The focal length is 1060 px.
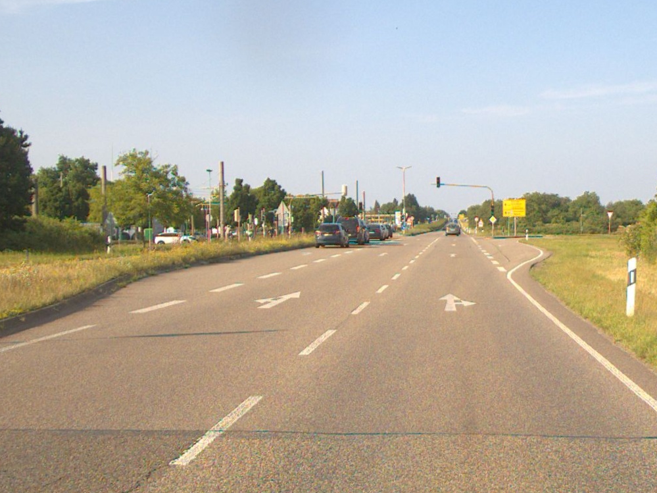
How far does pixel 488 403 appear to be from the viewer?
8952mm

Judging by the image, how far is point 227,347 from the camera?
43.5 ft

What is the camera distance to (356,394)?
9.61 meters

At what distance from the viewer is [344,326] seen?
52.2 feet

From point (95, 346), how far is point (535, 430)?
22.7ft

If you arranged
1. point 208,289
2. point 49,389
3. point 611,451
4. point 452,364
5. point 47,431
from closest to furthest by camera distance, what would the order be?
point 611,451 → point 47,431 → point 49,389 → point 452,364 → point 208,289

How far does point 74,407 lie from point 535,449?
386cm

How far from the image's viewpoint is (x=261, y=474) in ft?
21.3

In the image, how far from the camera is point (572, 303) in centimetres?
1988

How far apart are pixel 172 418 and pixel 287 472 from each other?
193 cm

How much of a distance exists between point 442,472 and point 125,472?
1916 millimetres

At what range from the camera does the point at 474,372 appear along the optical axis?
36.0ft

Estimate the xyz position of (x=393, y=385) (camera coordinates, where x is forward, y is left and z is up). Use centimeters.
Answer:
(1008, -62, -125)

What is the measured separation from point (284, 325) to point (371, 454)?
8.94 m

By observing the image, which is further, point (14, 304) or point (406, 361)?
point (14, 304)

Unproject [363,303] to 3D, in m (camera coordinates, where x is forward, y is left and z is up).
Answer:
(20.41, -0.68, -1.05)

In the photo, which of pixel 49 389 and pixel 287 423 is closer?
pixel 287 423

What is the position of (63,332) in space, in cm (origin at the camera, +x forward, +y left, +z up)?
(1506, 358, -111)

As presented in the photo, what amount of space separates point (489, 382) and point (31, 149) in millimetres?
57621

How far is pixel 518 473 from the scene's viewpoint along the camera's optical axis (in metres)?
6.42

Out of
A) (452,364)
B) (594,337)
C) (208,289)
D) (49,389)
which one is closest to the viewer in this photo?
(49,389)

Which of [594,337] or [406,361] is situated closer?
[406,361]

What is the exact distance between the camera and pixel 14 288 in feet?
61.1
